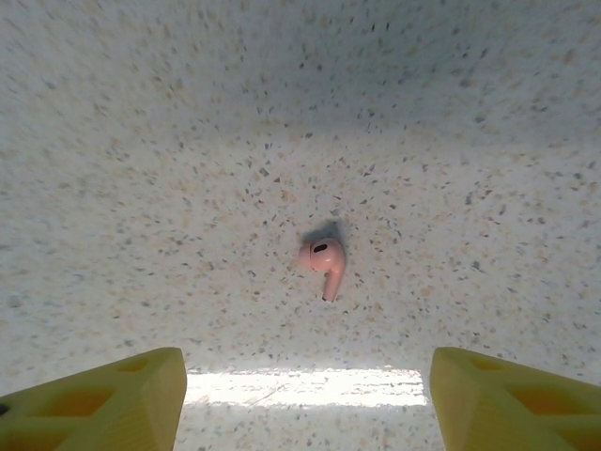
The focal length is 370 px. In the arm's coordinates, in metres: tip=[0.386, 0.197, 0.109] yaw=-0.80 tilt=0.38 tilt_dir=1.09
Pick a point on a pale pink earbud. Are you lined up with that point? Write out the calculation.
Pale pink earbud: at (322, 261)
Spot straight below the gripper: (329, 283)
Error right in the image ≈ -0.003 m
Error up in the image ≈ 0.013 m
Image right, in the arm's axes = (cos(yaw), sin(yaw)) = (cos(-0.80), sin(-0.80)) = (0.697, -0.717)
Image up, in the arm's axes = (-sin(yaw), cos(yaw)) = (0.717, 0.697)
Move = error right × image right + error up × image up = -0.003 × (0.697, -0.717) + 0.013 × (0.717, 0.697) = (0.007, 0.011) m
Goal = tip + move = (0.386, 0.197) + (0.007, 0.011) = (0.393, 0.208) m
Length of the move = √(0.007² + 0.011²) = 0.013 m
Lined up (within 0.02 m)? 0.013 < 0.02, so yes
